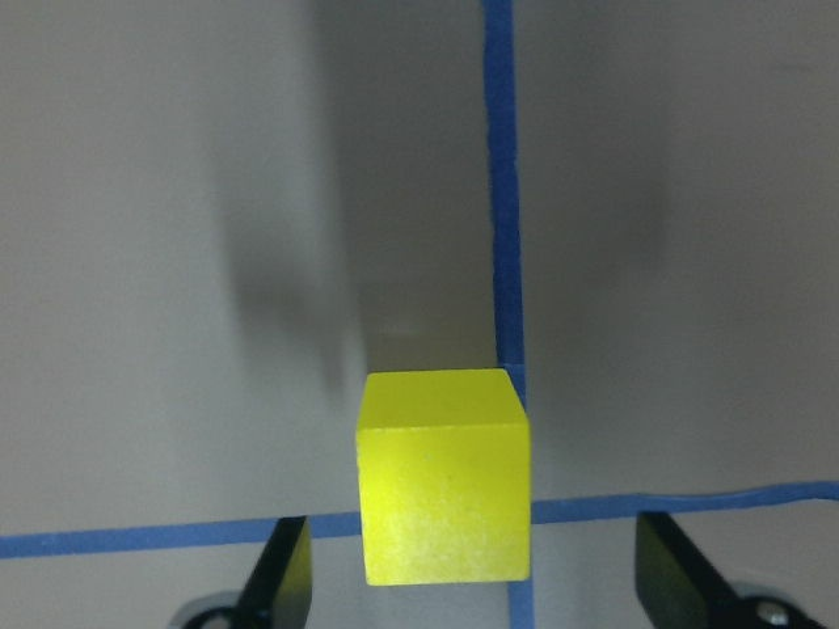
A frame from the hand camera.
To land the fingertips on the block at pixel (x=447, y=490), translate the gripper 0.5cm to the left, 0.5cm up and 1.6cm forward.
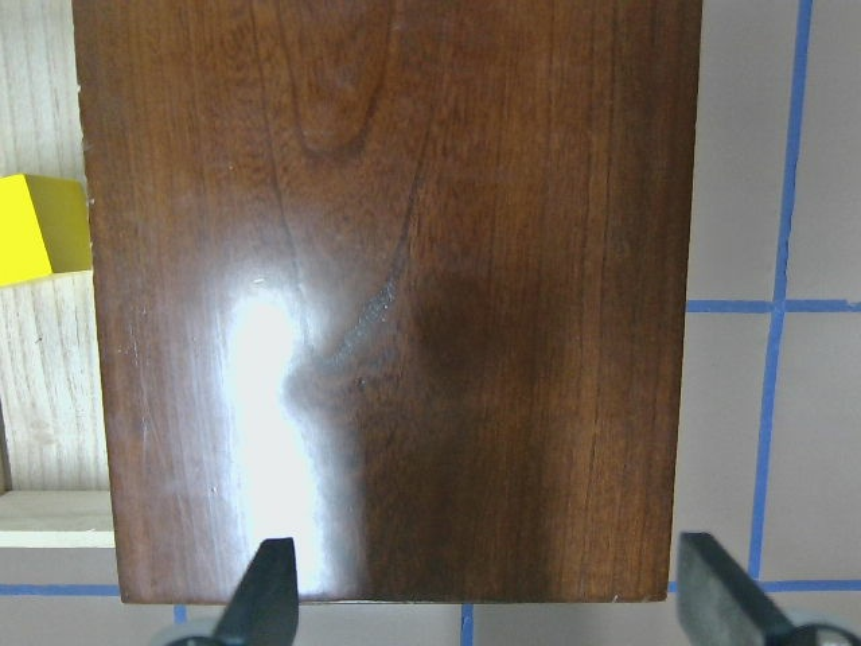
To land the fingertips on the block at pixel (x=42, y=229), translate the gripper 20.8cm to the left, 8.8cm up and 15.7cm forward.
